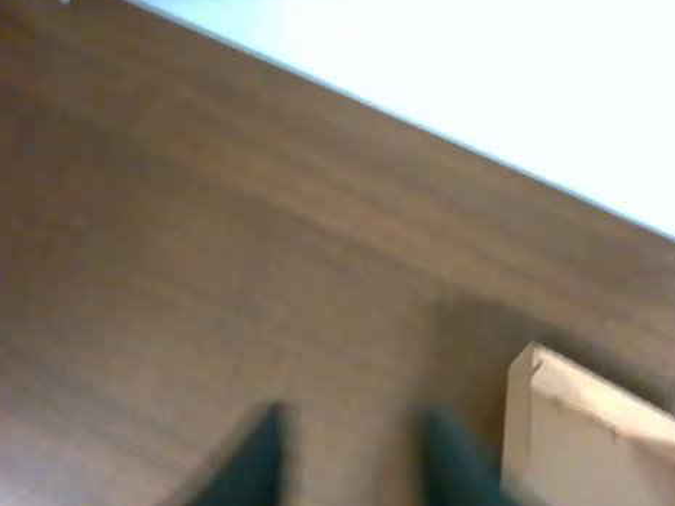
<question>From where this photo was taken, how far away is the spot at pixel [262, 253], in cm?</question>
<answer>About 47 cm.</answer>
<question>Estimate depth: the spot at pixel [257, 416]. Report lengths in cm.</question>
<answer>About 43 cm.</answer>
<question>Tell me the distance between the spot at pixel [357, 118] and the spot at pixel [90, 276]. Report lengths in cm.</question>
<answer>About 31 cm.</answer>
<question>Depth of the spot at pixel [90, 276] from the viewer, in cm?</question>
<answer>About 46 cm.</answer>
